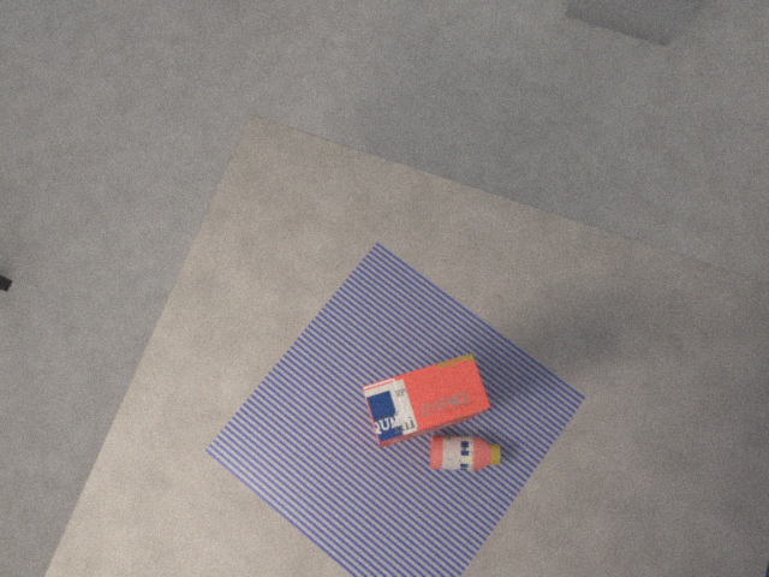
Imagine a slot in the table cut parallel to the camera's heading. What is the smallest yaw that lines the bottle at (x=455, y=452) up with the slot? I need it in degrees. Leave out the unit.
89
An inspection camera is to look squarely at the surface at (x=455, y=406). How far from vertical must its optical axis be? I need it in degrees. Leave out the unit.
0
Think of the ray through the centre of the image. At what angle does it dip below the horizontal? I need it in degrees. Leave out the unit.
75
